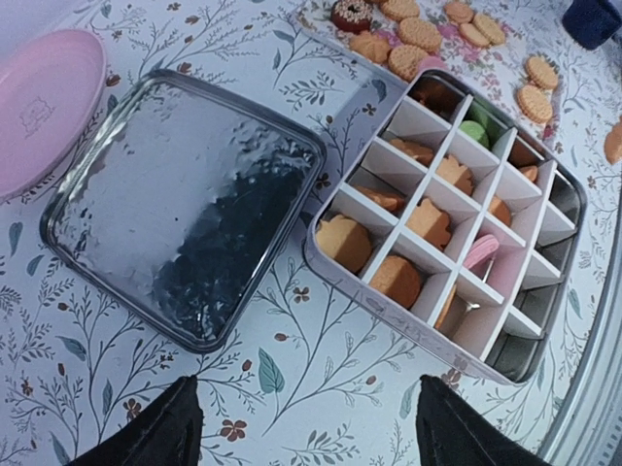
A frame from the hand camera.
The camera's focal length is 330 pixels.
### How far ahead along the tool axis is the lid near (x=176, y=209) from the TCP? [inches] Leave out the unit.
6.0

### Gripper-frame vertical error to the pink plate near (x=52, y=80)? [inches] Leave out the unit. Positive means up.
4.7

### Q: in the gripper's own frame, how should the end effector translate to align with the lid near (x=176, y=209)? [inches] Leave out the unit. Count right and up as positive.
-3.9, 0.0

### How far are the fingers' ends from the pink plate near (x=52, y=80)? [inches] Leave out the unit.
14.7

